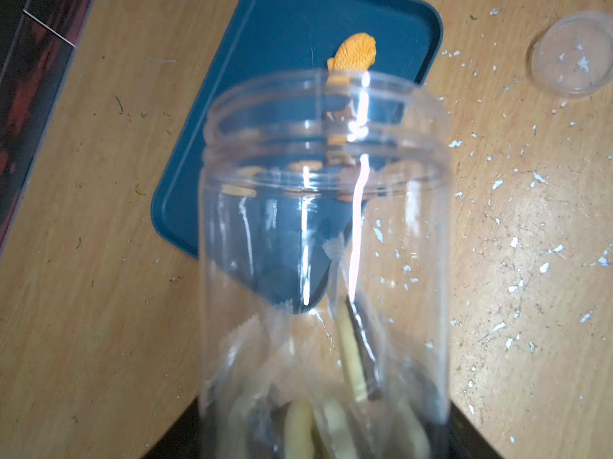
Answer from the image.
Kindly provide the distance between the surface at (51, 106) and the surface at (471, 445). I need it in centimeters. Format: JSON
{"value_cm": 53.4}

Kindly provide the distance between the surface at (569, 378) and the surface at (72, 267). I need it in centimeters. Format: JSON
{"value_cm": 52.6}

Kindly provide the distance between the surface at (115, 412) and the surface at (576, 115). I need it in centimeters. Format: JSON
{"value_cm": 53.8}

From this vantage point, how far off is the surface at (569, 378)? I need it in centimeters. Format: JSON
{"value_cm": 19.7}

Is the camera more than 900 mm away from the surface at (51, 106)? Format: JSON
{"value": false}

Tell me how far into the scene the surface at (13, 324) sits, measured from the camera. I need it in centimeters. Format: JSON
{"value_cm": 34.9}

